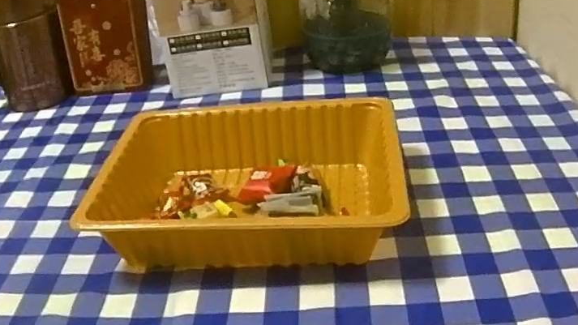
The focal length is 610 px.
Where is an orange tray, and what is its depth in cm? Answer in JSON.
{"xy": [346, 139], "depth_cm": 61.4}
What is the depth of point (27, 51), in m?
0.778
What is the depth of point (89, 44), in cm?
79.4
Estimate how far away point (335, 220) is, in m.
0.447
